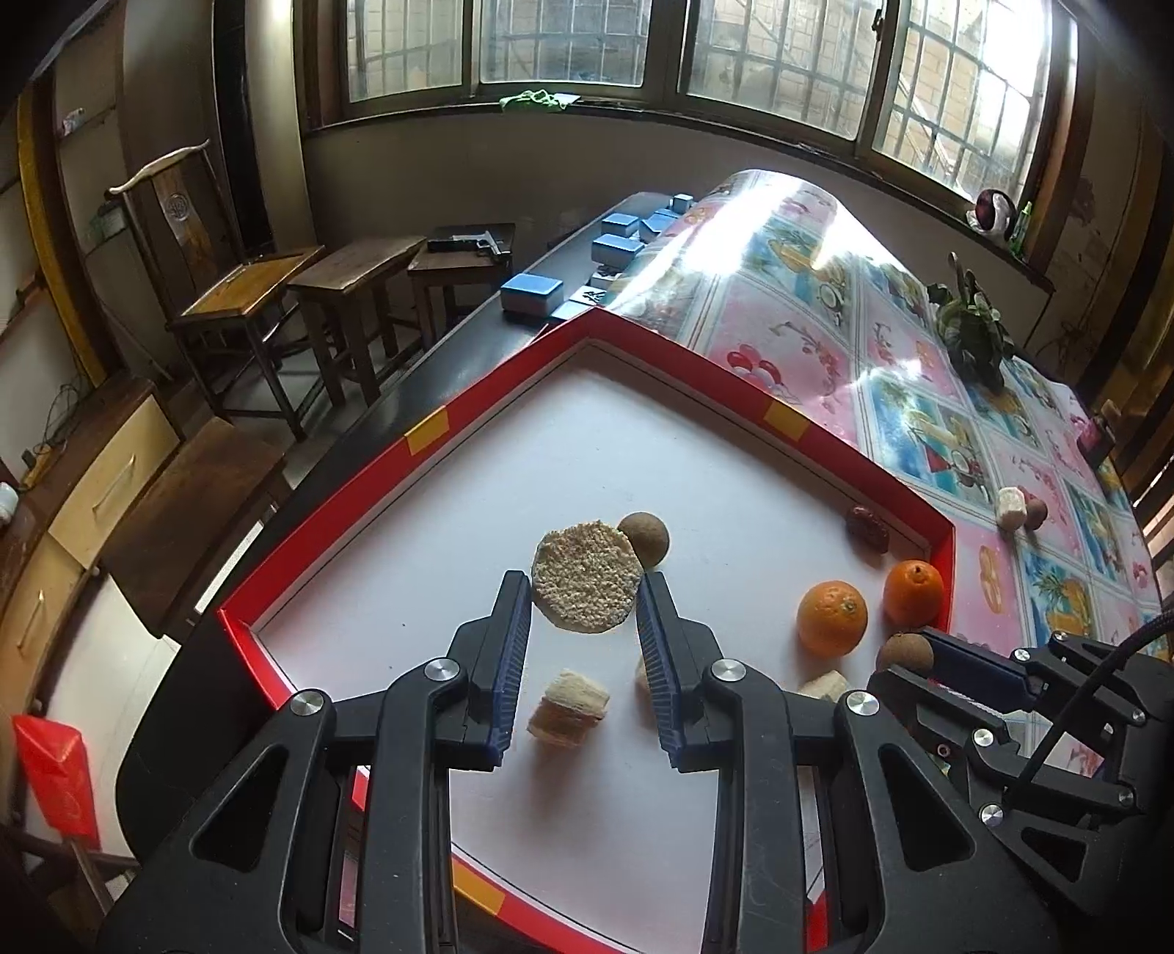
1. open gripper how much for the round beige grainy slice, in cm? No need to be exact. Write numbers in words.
Three centimetres
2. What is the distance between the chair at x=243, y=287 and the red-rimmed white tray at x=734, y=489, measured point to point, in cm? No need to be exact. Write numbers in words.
One hundred forty-one centimetres
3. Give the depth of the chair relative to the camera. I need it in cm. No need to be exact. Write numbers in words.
Ninety-six centimetres
